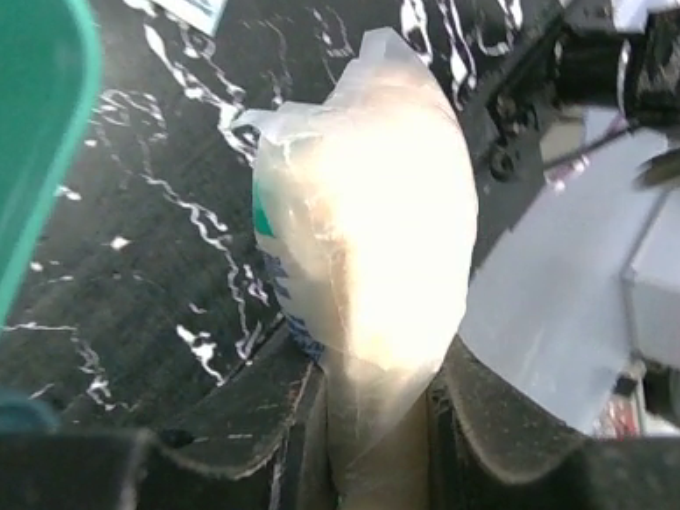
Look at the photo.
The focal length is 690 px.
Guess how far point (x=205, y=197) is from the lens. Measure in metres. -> Roughly 0.313 m
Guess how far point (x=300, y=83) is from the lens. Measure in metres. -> Roughly 0.340 m
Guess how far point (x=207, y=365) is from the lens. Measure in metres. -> Roughly 0.338 m
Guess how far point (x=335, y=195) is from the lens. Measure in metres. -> Roughly 0.089 m
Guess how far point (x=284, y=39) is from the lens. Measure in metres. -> Roughly 0.325 m
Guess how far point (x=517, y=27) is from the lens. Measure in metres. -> Roughly 0.481 m
